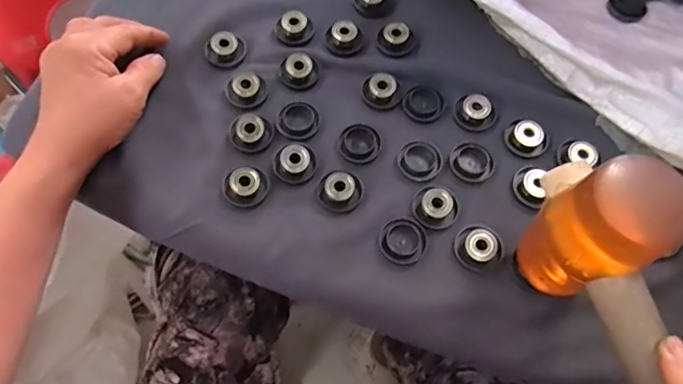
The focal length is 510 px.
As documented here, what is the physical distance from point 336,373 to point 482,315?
1.697ft

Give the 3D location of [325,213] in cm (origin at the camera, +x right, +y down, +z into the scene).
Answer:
(-1.2, 1.6, 37.1)

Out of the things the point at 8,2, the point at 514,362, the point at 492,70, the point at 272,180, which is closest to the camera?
the point at 514,362

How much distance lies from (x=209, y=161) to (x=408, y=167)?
0.500 ft

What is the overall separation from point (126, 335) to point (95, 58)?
16.10 inches

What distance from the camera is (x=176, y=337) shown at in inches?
16.22

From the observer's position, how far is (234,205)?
0.37 m

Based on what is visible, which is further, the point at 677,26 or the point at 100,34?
the point at 677,26

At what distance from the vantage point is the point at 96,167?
37.2cm

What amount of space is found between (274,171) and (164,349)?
0.18 m

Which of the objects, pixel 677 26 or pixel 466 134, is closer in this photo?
pixel 466 134

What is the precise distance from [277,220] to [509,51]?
0.802 ft

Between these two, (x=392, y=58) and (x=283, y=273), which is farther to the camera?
(x=392, y=58)

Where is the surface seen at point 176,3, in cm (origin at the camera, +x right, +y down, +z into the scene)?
(-14.7, -16.8, 45.1)

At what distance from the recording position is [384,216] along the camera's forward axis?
371mm

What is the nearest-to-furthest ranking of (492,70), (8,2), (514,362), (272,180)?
(514,362) → (272,180) → (492,70) → (8,2)

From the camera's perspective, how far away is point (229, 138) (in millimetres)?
395

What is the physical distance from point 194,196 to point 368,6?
0.757ft

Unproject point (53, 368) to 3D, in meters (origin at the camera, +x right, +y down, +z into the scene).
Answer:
(-0.325, 0.199, 0.571)

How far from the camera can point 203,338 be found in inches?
16.19

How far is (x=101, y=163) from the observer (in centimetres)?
37.4

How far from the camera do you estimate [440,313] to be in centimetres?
34.1

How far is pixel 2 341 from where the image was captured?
304 mm
